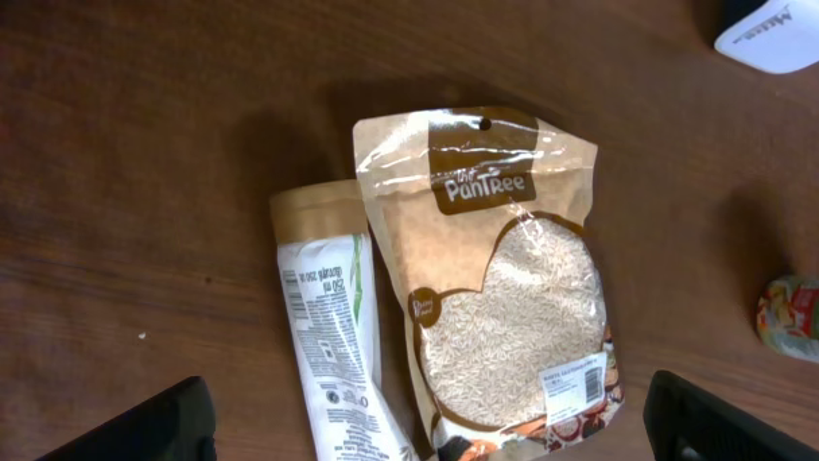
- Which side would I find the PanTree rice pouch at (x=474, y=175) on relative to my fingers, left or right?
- right
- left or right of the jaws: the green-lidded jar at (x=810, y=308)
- right
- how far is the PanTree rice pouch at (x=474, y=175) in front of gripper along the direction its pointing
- 193 mm
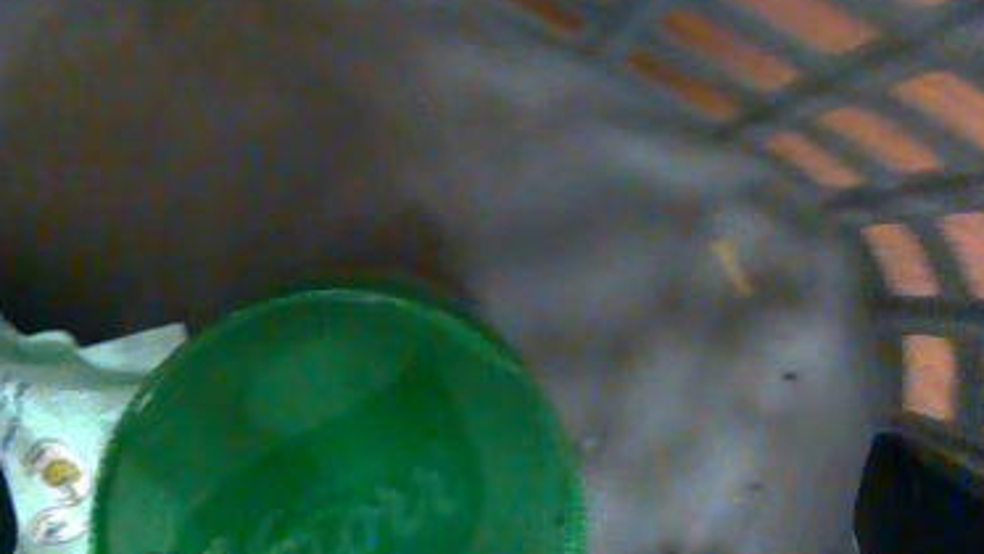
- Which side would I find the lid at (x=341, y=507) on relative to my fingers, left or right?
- left
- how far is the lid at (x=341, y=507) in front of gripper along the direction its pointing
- 13 mm
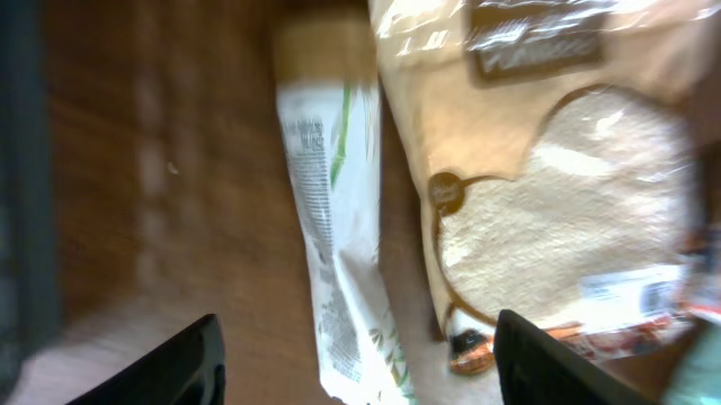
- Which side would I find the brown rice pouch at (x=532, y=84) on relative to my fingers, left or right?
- right
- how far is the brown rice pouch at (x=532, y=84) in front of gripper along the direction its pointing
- 120 mm
